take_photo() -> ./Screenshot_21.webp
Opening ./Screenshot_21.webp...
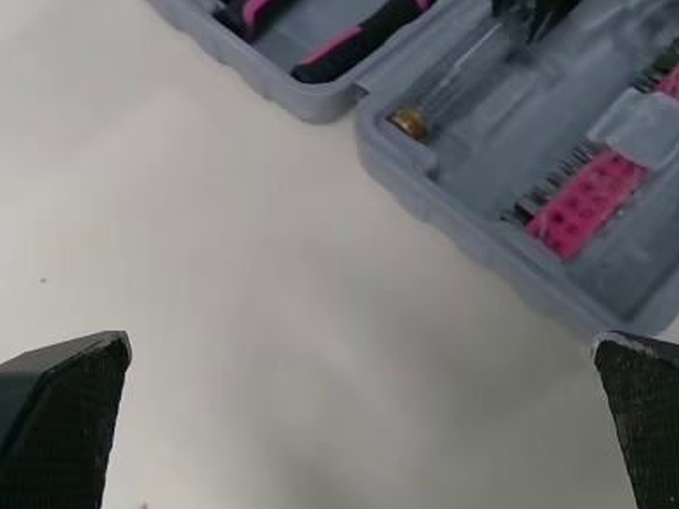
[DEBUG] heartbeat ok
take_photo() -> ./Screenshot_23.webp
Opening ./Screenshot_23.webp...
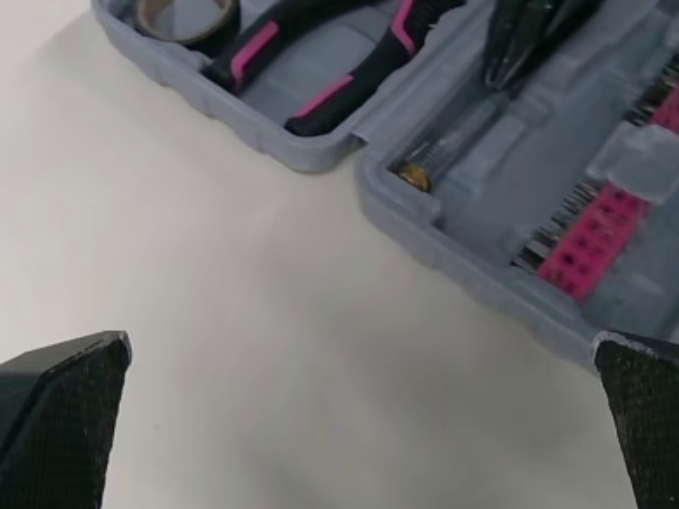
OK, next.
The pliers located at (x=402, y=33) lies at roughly 27 centimeters from the camera.
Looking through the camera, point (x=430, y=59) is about 26 centimeters away.
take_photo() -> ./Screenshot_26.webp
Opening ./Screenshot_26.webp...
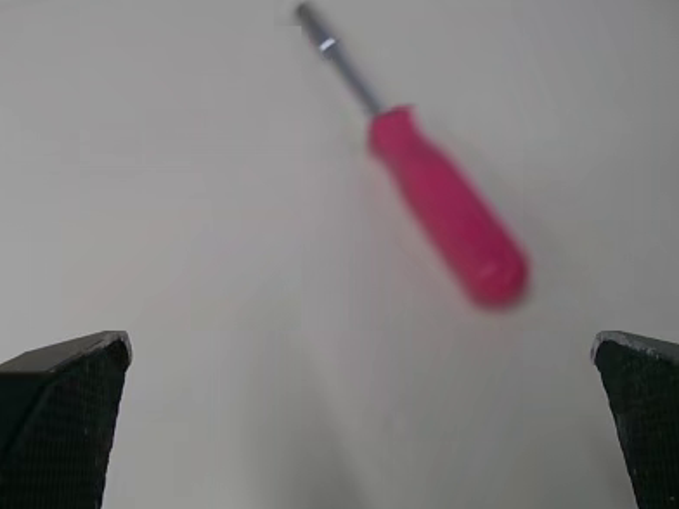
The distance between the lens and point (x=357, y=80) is 28 centimeters.
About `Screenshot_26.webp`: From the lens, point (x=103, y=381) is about 9 centimeters away.
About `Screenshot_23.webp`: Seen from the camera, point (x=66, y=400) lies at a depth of 7 centimeters.
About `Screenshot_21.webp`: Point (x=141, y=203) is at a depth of 24 centimeters.
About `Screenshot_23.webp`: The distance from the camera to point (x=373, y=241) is 24 centimeters.
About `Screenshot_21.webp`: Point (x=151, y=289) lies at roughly 22 centimeters from the camera.
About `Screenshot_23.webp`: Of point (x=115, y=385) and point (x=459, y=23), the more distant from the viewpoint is point (x=459, y=23).
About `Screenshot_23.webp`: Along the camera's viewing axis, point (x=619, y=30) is 27 centimeters out.
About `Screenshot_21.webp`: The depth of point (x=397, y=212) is 24 centimeters.
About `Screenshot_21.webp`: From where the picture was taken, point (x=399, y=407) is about 21 centimeters away.
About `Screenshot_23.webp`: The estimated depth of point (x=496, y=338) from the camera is 22 centimeters.
